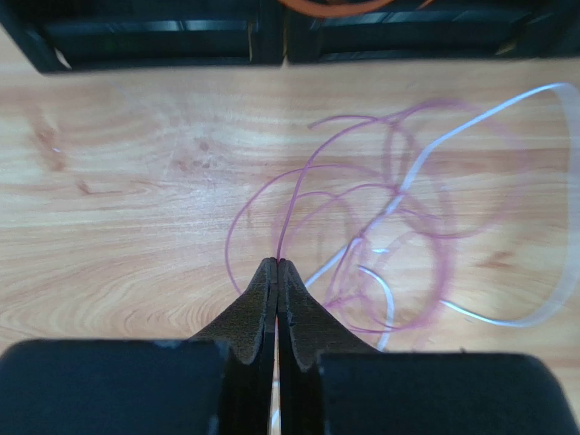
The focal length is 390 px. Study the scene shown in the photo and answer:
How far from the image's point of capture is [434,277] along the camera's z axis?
255 millimetres

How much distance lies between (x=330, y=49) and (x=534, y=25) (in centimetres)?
9.0

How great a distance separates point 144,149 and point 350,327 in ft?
0.57

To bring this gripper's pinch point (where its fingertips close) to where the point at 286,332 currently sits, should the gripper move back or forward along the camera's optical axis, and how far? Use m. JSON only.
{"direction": "back", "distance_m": 0.068}

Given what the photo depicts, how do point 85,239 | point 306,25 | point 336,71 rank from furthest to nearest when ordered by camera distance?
point 85,239 → point 336,71 → point 306,25

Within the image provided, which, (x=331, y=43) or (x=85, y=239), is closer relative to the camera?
(x=331, y=43)

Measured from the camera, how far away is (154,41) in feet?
0.58

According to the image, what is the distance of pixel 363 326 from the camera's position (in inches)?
10.34

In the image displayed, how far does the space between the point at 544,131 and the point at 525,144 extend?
0.040 ft

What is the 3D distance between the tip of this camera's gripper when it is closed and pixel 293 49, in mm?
103

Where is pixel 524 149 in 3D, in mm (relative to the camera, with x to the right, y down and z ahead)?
(139, -40, 235)

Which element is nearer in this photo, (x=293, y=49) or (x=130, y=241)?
(x=293, y=49)

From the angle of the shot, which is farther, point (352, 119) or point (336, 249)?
point (336, 249)

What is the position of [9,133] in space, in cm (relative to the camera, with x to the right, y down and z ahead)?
(-16.4, -4.9, 22.3)

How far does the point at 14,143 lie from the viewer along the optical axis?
8.86 inches

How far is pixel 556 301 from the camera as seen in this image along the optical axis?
26.2 cm

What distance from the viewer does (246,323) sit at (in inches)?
3.35

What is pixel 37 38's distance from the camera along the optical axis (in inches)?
6.62

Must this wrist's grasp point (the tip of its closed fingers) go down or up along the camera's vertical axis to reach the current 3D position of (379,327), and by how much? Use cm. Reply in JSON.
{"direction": "down", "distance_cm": 5.3}

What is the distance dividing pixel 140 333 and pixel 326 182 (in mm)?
160

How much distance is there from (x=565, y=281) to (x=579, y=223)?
4.0cm

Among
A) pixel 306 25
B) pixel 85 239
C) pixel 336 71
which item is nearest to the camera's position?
pixel 306 25

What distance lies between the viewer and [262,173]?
0.23 metres

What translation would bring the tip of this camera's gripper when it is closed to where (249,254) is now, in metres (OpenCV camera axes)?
(-0.021, 0.003, 0.098)

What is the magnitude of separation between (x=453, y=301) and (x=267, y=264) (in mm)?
172

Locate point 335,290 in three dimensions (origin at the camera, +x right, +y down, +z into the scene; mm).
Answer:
(29, 47, 255)

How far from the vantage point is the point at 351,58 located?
0.19 meters
